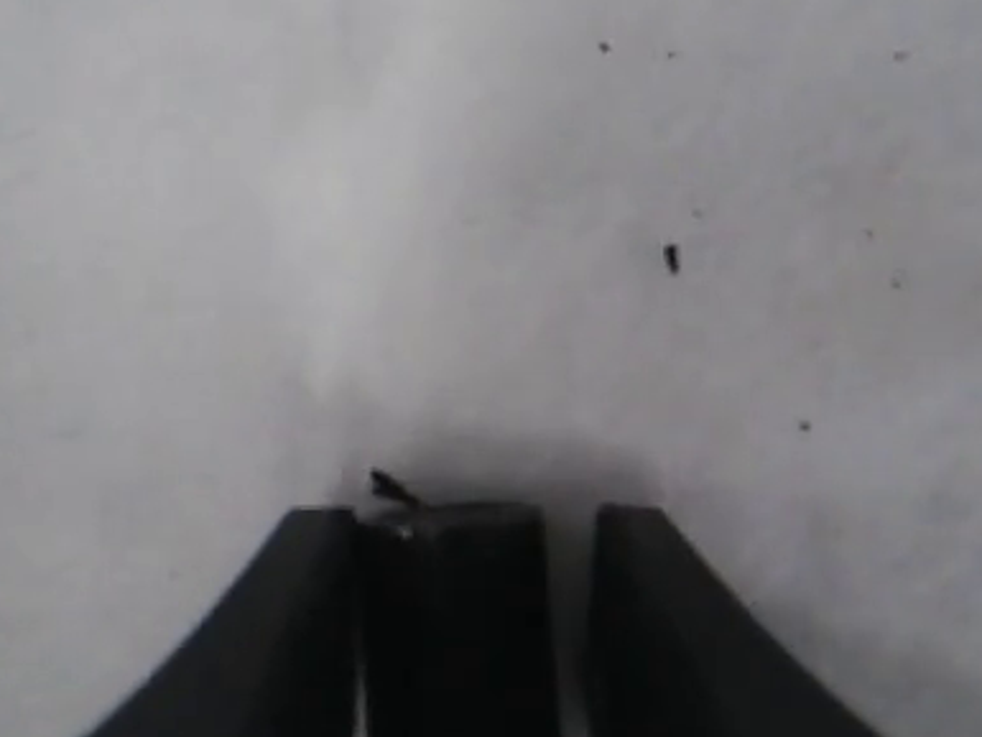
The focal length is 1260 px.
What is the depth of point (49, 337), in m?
0.133
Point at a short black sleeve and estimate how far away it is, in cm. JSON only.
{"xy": [468, 728], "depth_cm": 10.6}
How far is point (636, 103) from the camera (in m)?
0.127
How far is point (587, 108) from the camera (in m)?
0.128
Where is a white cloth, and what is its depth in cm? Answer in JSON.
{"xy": [411, 93], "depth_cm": 13.0}
